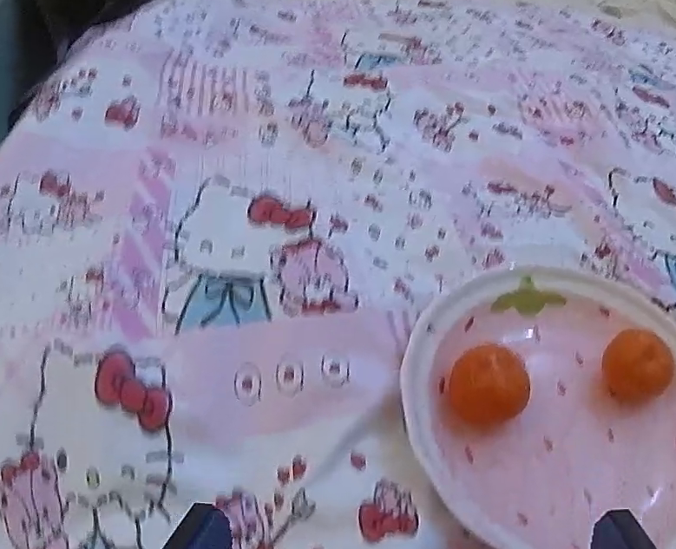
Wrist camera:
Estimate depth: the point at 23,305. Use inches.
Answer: ~10 inches.
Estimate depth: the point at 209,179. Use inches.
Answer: ~14 inches.
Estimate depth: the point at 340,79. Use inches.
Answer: ~19 inches.
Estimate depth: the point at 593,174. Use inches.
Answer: ~16 inches.
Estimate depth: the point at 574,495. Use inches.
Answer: ~9 inches.
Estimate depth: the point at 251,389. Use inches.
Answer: ~10 inches.
